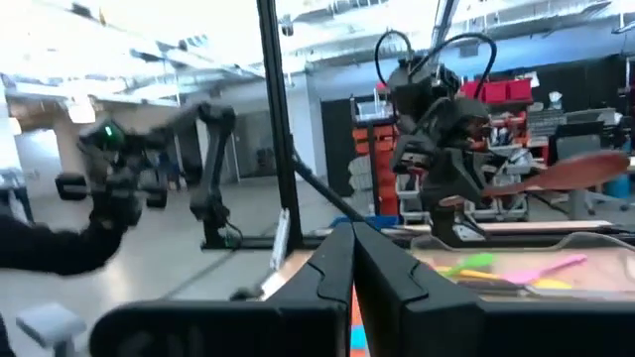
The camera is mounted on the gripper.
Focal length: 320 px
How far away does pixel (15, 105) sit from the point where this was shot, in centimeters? approximately 433 cm
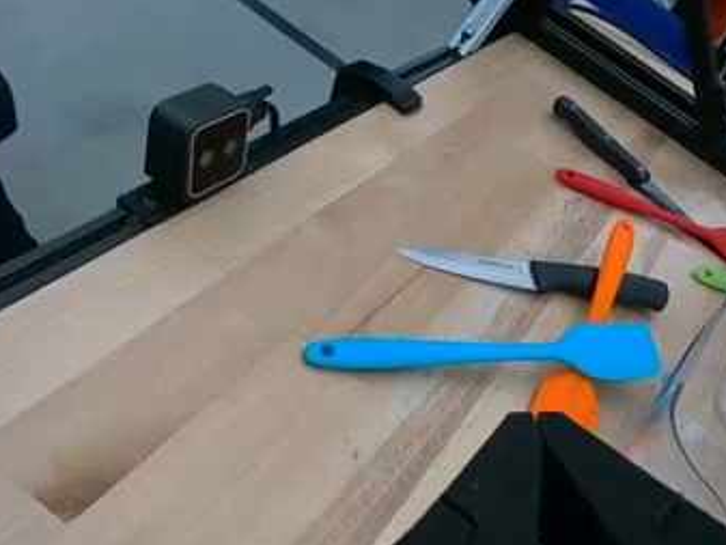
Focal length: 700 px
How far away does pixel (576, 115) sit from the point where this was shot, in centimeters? approximately 59 cm
